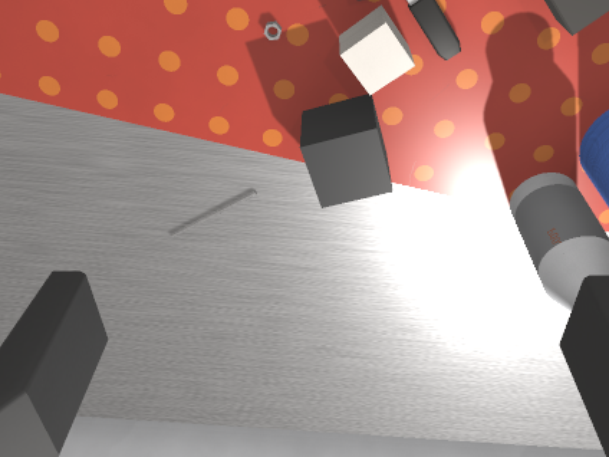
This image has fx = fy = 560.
Prompt: Where along the depth axis is the cube at (375, 51), counting from the camera in mm? A rough figure will do.
Response: 319

Prompt: Which of the plug at (431, 19) and the surface at (503, 337) is at the front, depth-wise?
Response: plug at (431, 19)

Prompt: nearer the camera? the surface at (509, 177) or the bottle at (562, 236)
Response: bottle at (562, 236)

